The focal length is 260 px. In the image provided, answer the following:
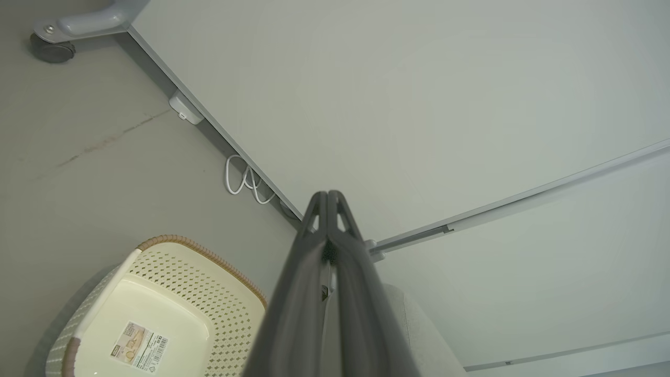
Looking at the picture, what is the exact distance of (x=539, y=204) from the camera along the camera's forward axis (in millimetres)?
776

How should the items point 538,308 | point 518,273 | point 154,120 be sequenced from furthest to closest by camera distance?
point 538,308 > point 518,273 > point 154,120

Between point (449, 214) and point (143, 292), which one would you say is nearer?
point (143, 292)

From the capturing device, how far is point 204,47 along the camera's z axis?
586 millimetres

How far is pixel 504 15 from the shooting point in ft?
1.67

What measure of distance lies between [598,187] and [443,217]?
0.45m

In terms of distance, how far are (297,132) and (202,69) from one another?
0.908ft

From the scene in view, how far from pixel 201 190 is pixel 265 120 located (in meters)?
0.25

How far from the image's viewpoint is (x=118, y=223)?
46.5 centimetres

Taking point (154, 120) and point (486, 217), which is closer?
point (154, 120)

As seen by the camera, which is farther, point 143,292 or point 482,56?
point 482,56

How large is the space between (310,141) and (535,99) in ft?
1.87

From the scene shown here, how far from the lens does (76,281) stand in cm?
37.8

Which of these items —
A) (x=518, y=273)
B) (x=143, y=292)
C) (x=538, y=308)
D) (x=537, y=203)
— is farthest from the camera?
(x=538, y=308)

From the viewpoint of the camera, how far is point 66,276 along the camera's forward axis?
0.37 meters

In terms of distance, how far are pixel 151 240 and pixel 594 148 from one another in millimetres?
1024

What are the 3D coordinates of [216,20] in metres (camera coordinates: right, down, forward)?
(-0.261, -0.359, 0.552)

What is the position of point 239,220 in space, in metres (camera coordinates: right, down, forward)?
(-0.272, 0.110, 0.731)

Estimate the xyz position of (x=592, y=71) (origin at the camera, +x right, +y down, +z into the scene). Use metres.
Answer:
(0.590, -0.252, 0.552)

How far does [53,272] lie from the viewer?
35.8 centimetres

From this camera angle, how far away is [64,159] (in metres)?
0.42

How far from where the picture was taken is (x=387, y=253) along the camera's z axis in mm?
964

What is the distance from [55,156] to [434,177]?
33.39 inches
